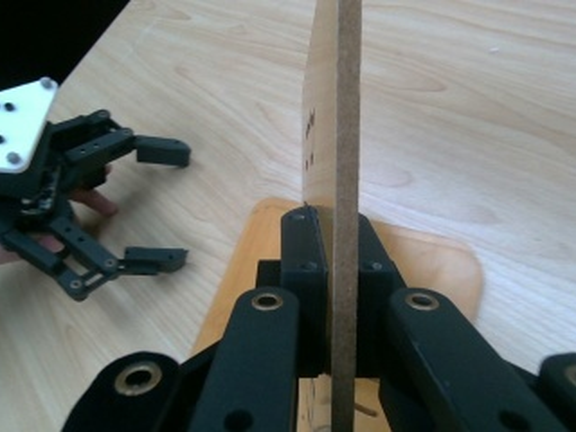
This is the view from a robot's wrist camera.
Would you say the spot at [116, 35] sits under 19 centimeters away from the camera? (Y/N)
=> N
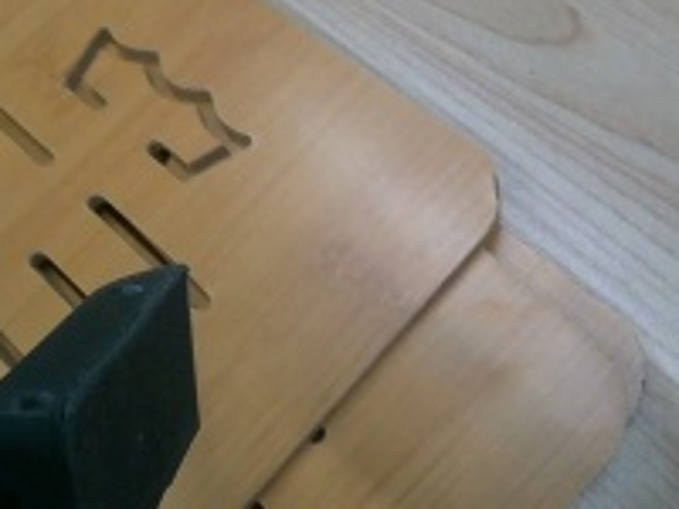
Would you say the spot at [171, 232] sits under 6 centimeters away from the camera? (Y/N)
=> N
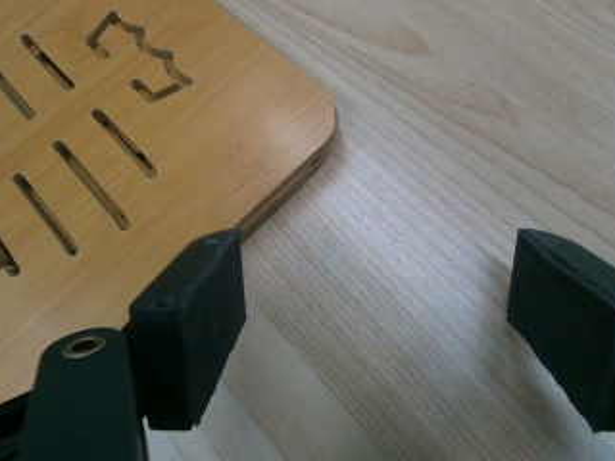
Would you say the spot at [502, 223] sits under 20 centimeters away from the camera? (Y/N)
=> Y
